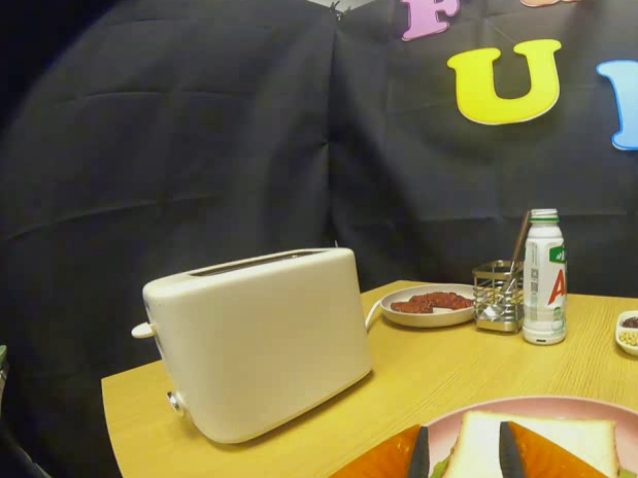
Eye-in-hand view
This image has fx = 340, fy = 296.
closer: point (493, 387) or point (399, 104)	point (493, 387)
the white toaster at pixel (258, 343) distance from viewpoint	12.4 cm
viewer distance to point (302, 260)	13.8 cm
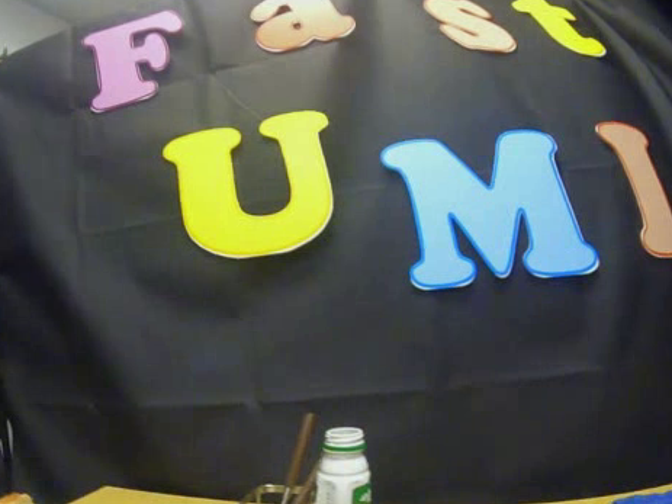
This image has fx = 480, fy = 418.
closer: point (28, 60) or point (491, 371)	point (491, 371)
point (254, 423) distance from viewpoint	31.1 cm
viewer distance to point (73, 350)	33.5 cm
